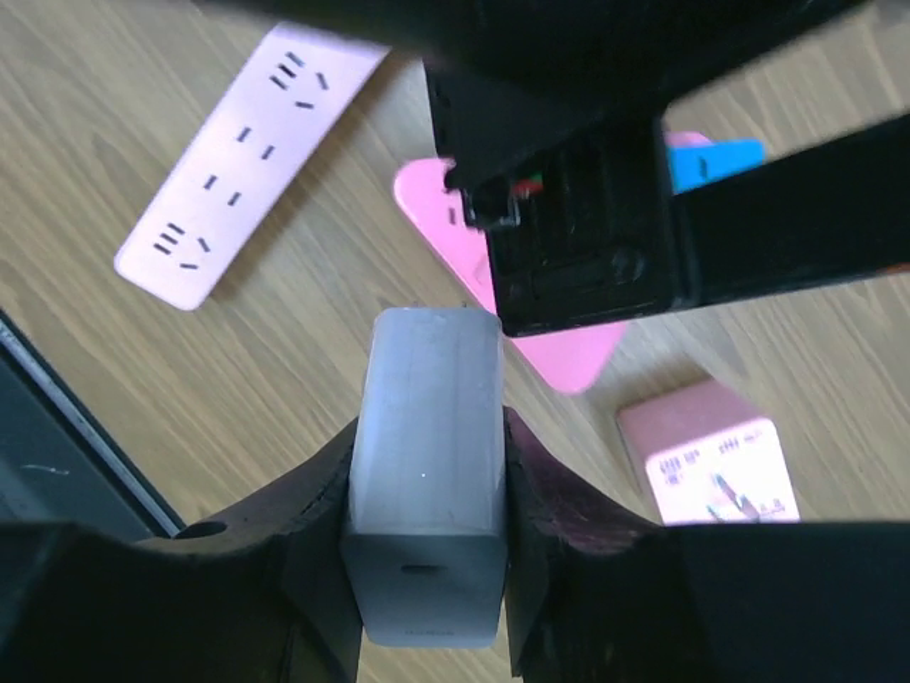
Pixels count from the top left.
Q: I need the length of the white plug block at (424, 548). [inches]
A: 2.9in.
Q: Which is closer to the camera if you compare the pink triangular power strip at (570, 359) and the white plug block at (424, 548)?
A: The white plug block.
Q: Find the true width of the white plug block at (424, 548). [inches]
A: 1.1in.
